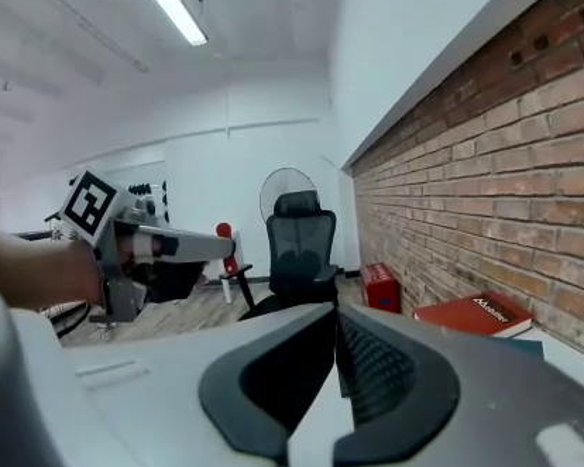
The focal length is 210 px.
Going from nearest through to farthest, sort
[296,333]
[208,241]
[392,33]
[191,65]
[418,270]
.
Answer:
[296,333] → [208,241] → [392,33] → [418,270] → [191,65]

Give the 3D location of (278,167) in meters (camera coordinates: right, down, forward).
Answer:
(-0.196, -0.876, 2.776)

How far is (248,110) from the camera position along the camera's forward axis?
8.784ft

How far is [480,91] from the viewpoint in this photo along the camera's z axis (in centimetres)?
34.9

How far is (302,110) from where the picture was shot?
259.5 cm

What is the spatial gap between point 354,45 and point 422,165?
3.196 ft

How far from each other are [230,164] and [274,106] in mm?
993

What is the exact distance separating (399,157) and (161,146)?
344.4 cm

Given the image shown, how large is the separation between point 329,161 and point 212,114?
180.4 cm

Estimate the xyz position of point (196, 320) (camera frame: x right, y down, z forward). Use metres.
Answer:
(-1.039, 0.945, 2.257)

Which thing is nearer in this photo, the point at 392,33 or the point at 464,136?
the point at 464,136

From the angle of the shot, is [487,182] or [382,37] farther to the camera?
[382,37]

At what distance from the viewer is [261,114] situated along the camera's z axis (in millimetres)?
2669

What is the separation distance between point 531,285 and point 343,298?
2103 mm

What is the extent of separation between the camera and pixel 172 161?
9.677 ft

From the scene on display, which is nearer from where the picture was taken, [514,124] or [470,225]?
[514,124]

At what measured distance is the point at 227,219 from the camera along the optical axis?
2980 millimetres

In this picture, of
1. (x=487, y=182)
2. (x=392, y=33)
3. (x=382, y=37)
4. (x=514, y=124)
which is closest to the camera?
(x=514, y=124)

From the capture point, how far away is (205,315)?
2.355 metres

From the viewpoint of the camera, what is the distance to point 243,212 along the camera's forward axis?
115.56 inches

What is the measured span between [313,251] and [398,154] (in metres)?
0.820

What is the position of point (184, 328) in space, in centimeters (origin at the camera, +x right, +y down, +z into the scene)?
(-113.5, 98.5, 214.0)

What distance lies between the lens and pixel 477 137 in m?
0.414
